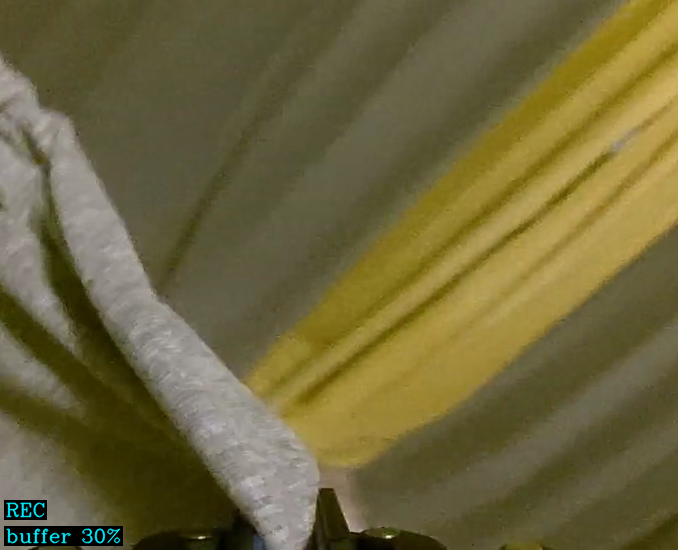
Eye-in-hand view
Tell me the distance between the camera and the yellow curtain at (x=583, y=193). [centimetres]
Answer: 98.1 centimetres
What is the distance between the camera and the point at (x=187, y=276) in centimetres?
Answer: 121.4 centimetres
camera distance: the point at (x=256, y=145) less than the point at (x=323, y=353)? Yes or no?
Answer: yes
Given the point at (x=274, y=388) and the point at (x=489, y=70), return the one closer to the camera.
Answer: the point at (x=489, y=70)
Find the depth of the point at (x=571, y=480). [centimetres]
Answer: 126.8 centimetres
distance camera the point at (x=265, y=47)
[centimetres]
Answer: 98.2 centimetres
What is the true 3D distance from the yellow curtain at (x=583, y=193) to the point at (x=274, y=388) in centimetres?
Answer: 71.0 centimetres
